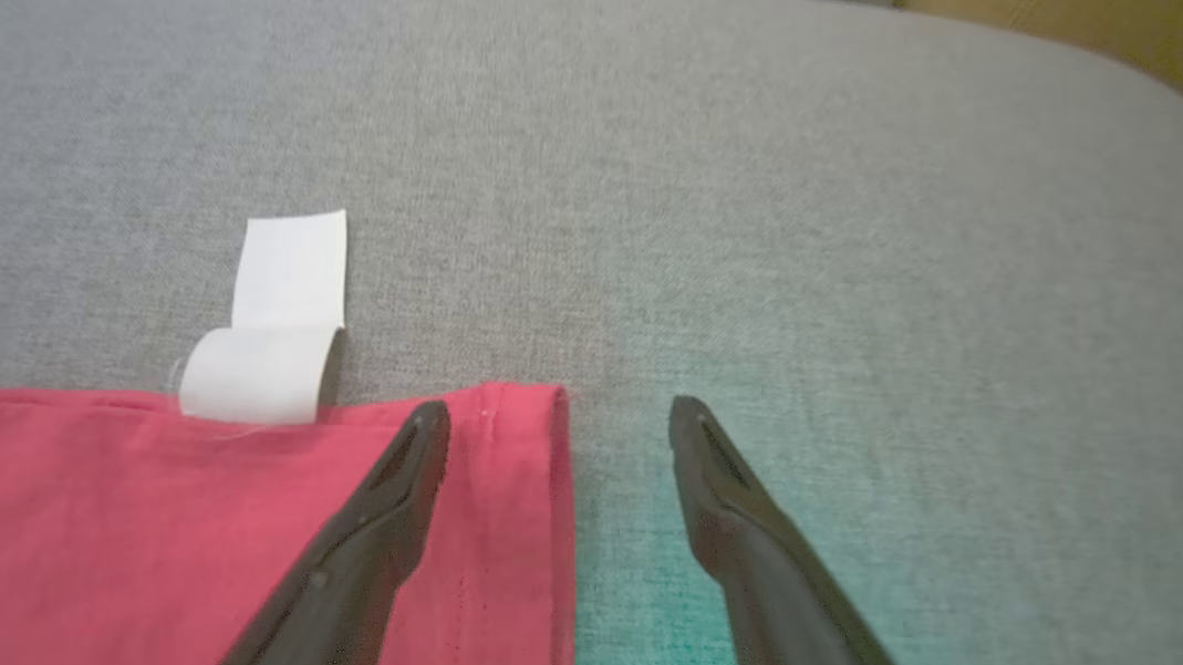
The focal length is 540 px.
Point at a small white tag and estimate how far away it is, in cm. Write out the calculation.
Location: (277, 318)
Edge pixels: (238, 269), (345, 269)
Span in pixels = 345 - 238 = 107 px
Physical span: about 2.6 cm
Depth = focal length * physical span / span in pixels = 540 * 2.6 / 107 = 13.1 cm
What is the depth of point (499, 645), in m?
0.100
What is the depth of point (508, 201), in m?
0.145
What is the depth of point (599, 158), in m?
0.155
